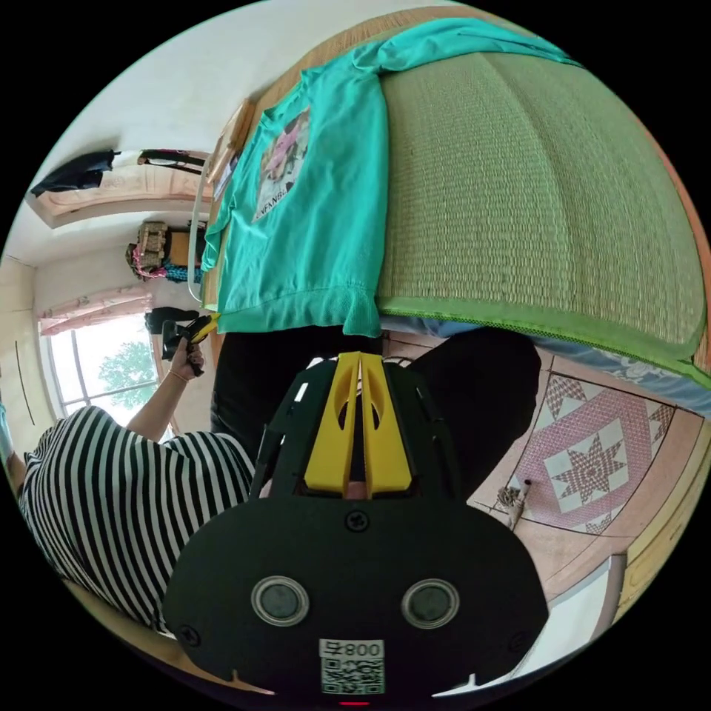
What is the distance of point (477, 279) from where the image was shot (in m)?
0.162

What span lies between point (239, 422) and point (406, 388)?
1.471ft

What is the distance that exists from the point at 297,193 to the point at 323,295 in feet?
0.653

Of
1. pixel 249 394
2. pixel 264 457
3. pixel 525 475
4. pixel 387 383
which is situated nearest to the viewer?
pixel 264 457

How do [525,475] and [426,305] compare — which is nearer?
[426,305]

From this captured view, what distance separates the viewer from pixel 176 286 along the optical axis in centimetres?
247.5

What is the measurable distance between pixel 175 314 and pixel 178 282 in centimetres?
51.7

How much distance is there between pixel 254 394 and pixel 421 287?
414 mm

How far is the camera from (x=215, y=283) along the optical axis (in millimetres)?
767

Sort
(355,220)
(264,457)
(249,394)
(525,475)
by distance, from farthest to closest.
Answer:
(525,475)
(249,394)
(355,220)
(264,457)

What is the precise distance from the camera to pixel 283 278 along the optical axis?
35.0 cm

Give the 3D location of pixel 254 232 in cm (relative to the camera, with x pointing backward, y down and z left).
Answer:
(-43.6, -32.7, 25.7)

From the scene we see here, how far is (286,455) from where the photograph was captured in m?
0.065

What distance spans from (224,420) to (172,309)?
3487 mm

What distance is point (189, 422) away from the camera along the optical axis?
2931mm

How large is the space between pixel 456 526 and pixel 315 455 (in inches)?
1.95

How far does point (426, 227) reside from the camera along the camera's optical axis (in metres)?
0.186

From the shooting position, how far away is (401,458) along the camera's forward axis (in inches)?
2.59

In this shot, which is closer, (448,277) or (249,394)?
(448,277)

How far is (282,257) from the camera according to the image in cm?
34.2

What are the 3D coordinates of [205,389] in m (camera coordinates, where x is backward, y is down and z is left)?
(-3.084, 0.519, 2.633)

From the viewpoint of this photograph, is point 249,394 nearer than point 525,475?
Yes

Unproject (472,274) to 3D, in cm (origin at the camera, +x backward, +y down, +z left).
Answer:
(-16.5, -8.0, -11.0)
